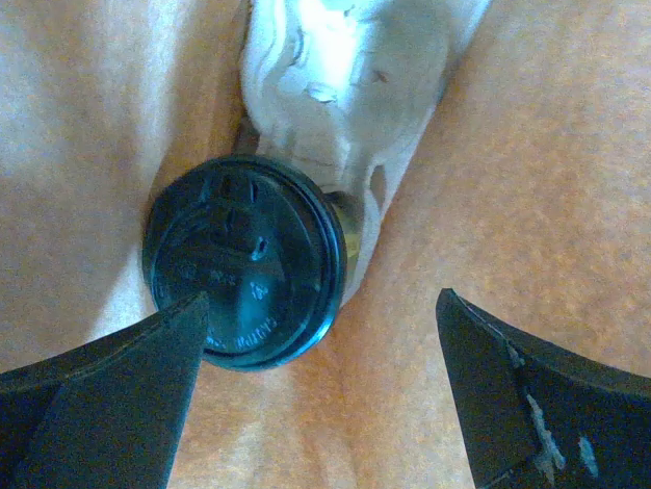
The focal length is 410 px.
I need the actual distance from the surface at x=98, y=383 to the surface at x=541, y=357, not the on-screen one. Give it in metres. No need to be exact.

0.09 m.

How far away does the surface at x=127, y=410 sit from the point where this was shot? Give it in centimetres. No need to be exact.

9 cm.

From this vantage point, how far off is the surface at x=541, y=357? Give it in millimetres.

87 mm.

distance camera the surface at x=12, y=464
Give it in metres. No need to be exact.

0.06 m.

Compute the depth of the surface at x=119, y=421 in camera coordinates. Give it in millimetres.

86 mm.

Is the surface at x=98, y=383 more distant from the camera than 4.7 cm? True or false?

True.

